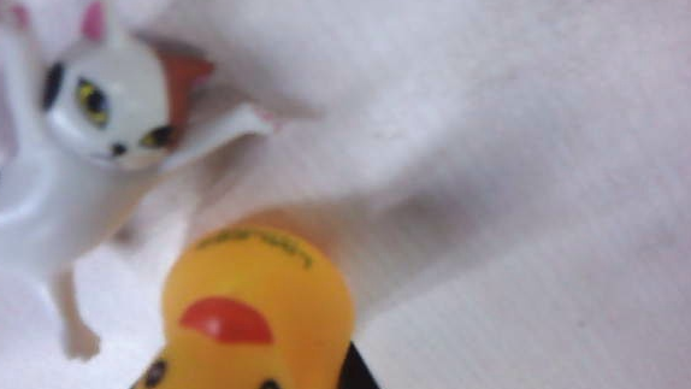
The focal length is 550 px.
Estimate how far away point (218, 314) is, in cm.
7.1
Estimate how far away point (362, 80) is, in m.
0.09
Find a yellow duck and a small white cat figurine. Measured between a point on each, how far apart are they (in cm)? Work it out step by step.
Yellow duck: pixel (246, 332), depth ~ 7.1 cm
Small white cat figurine: pixel (84, 152), depth ~ 7.2 cm
Offset in the image plane ~ 3.1 cm
Depth offset = 7.2 - 7.1 = 0.1 cm
Total distance = sqrt(offset in the image plane**2 + depth offset**2) = sqrt(3.1**2 + 0.1**2) = 3.1 cm
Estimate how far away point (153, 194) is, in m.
0.10
